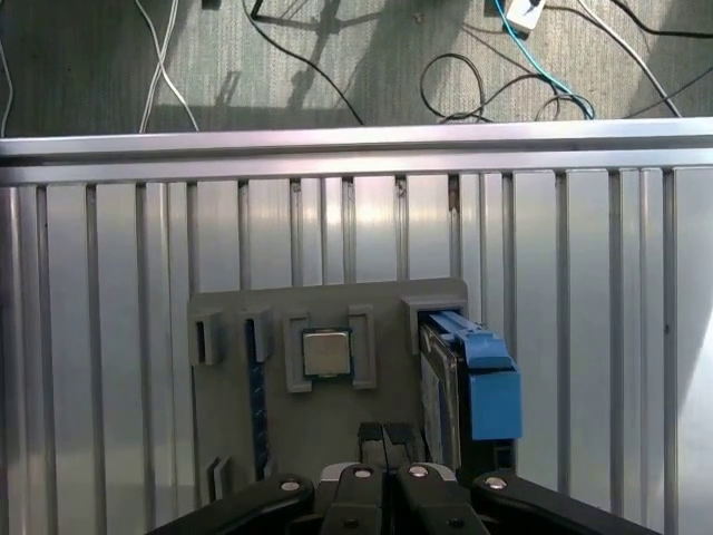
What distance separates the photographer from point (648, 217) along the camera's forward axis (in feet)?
1.08

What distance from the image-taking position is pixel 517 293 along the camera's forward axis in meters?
0.33

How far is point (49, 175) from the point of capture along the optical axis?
1.115 ft

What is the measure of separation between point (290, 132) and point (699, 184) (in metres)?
0.31

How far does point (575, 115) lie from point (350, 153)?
1062mm

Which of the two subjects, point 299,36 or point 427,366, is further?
point 299,36

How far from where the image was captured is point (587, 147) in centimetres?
33.0

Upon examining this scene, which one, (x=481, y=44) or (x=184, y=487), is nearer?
(x=184, y=487)

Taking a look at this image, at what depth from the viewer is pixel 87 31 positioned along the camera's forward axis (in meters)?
1.19

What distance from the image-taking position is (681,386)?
0.33 metres

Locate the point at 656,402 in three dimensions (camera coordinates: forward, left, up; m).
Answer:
(0.330, -0.229, -0.098)

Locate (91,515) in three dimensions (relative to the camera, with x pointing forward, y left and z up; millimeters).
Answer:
(343, 206, -191)

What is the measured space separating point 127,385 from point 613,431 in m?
0.37

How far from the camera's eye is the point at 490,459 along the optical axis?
0.585 ft

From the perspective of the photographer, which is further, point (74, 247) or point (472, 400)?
point (74, 247)

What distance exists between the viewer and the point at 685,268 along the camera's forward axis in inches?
12.91

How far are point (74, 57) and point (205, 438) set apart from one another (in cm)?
128.8

